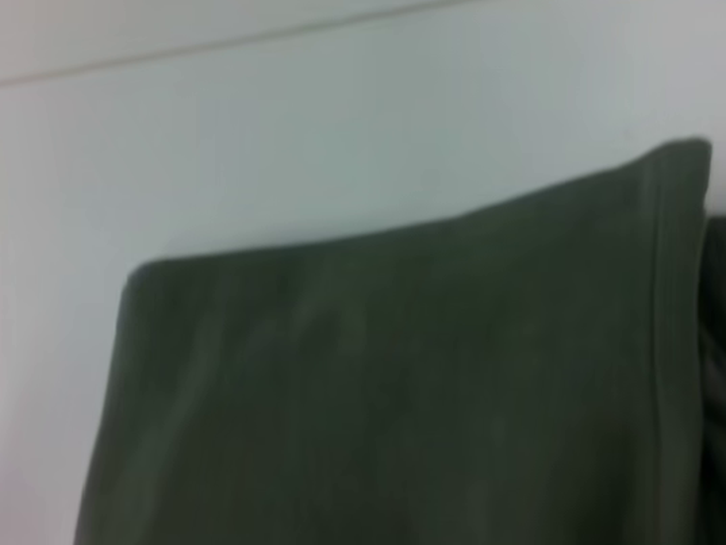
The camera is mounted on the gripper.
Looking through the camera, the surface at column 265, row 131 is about sixteen inches away.
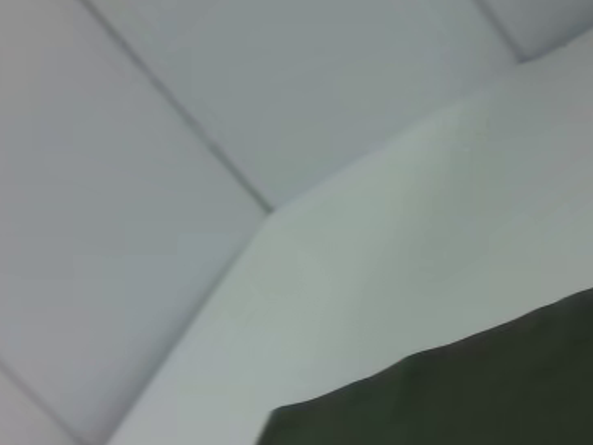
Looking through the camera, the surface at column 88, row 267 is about forty-three inches away.
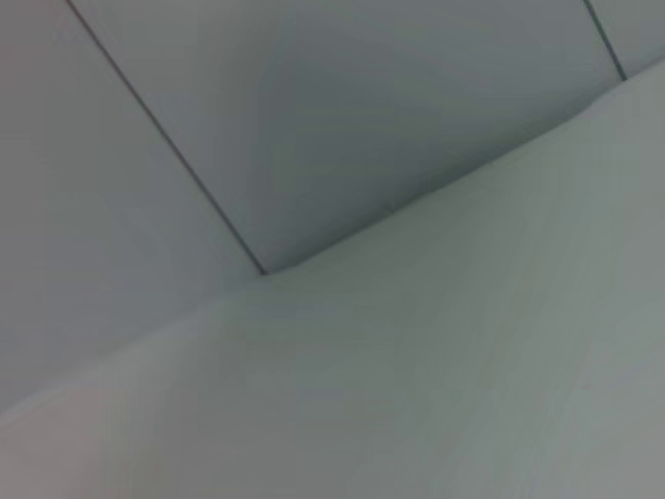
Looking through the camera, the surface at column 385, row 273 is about thirty-one inches away.
